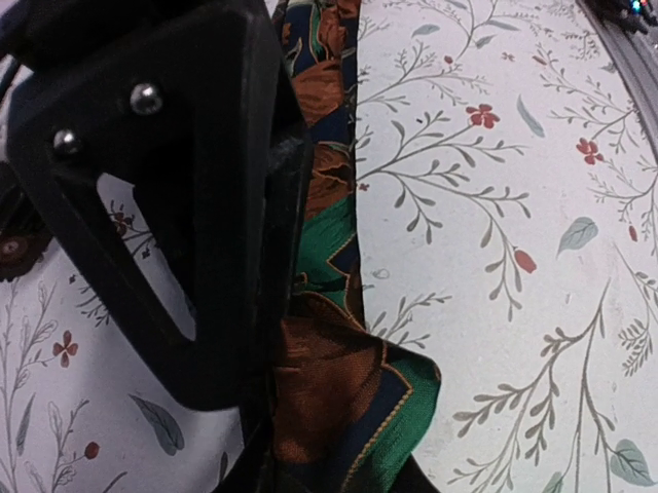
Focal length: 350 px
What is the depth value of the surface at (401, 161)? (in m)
0.142m
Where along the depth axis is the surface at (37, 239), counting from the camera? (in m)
0.098m
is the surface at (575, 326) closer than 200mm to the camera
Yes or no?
Yes
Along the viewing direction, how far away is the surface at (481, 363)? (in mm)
104mm
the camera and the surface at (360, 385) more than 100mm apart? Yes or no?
No
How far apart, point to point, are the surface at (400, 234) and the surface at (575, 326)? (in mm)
78mm
